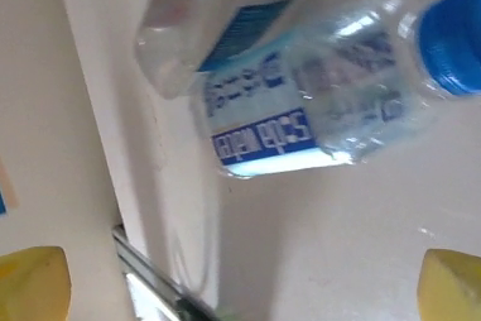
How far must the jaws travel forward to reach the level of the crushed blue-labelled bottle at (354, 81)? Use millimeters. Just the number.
86
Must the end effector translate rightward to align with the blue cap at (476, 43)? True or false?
True
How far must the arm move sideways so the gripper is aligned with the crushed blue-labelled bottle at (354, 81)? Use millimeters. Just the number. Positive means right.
38
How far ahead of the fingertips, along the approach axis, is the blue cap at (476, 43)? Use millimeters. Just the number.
59
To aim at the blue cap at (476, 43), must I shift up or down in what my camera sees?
up
